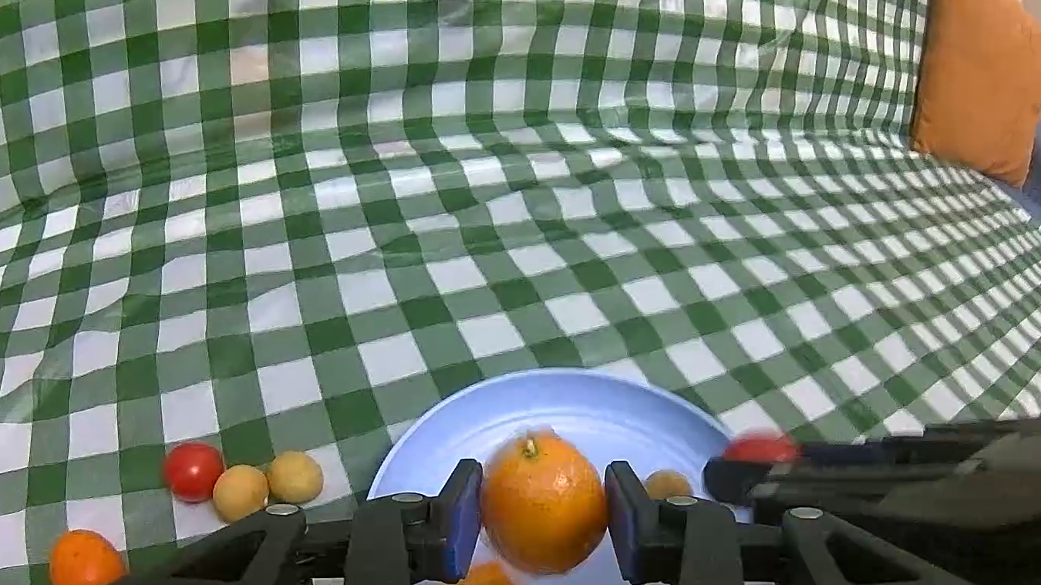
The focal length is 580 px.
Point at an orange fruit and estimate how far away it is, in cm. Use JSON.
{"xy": [544, 500], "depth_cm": 13.2}
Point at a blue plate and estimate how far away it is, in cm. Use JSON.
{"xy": [612, 417], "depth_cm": 31.1}
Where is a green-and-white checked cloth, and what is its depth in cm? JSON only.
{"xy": [321, 128], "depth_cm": 46.8}
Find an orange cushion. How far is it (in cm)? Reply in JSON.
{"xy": [985, 52], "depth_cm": 77.0}
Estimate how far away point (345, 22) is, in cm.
42.1
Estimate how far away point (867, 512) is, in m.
0.112
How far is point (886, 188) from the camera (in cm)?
69.0
